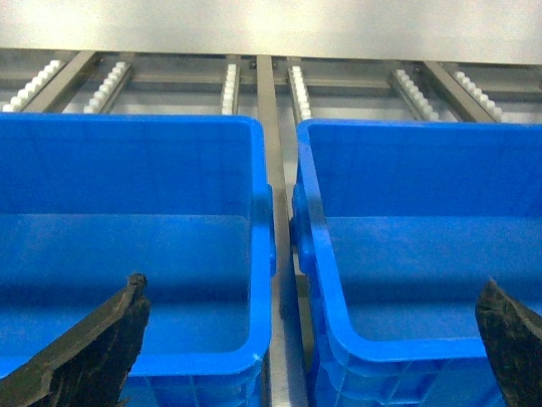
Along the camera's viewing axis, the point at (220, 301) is 47.8 cm out.
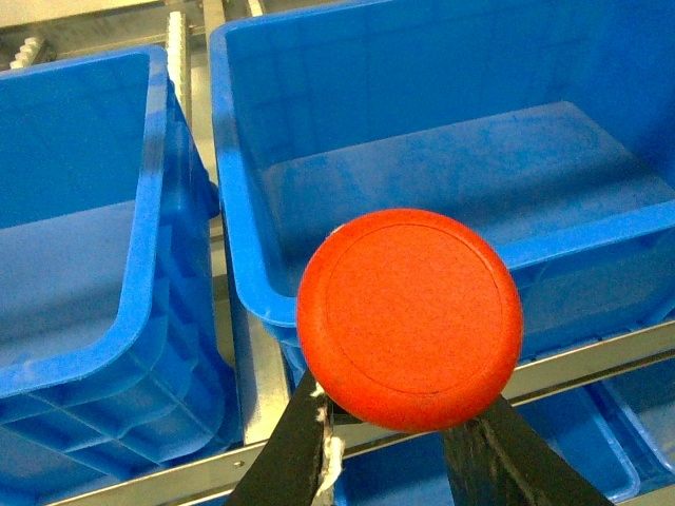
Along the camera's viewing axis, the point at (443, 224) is 6.9 cm out.
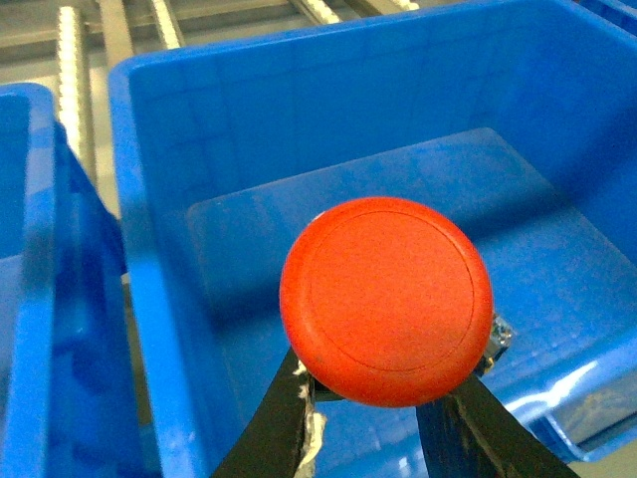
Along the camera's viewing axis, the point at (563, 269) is 39.5 cm out.
